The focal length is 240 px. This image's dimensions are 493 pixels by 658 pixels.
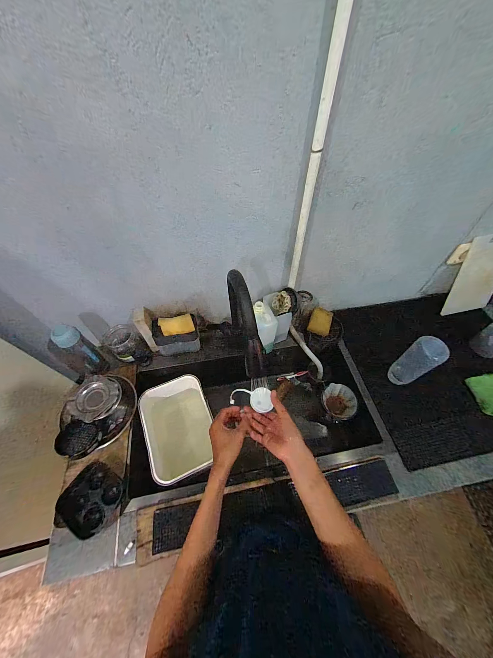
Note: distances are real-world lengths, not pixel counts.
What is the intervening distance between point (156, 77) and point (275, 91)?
185 millimetres

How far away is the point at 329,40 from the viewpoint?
353 millimetres

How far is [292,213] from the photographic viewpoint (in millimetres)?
580

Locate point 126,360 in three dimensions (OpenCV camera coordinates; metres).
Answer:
(-0.407, 0.108, 0.812)

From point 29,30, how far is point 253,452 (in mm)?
850

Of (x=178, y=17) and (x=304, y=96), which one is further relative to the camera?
(x=304, y=96)

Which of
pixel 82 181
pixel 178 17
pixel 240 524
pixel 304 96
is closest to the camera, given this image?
pixel 178 17

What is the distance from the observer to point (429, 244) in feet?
2.62

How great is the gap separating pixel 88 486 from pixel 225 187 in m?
0.78

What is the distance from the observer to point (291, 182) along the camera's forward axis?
51.8 centimetres

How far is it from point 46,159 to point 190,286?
1.256 ft

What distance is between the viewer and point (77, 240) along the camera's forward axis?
0.56 metres

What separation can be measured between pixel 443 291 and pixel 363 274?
35.7cm

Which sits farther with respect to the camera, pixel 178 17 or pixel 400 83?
pixel 400 83

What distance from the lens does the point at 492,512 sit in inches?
59.02

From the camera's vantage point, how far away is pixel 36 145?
396mm

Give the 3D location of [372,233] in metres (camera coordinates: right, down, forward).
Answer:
(0.371, -0.280, 0.700)

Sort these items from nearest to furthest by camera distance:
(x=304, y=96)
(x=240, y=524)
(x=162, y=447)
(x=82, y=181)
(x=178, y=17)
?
(x=178, y=17)
(x=304, y=96)
(x=82, y=181)
(x=240, y=524)
(x=162, y=447)

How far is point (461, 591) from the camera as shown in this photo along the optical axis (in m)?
0.61

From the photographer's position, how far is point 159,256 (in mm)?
609

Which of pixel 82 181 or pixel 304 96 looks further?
pixel 82 181

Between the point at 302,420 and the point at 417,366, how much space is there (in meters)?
0.46

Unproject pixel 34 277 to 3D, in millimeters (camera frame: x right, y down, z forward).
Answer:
(-552, -134, 621)
